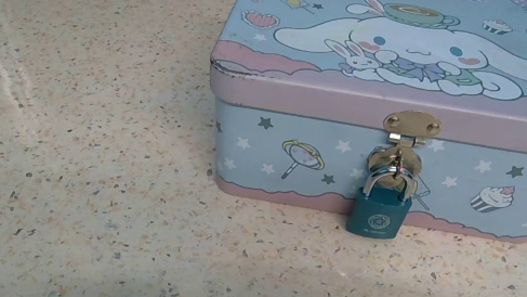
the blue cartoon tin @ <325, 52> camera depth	18.4 centimeters
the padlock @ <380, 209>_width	2.4 centimeters
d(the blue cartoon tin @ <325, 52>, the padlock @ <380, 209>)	7.5 centimeters
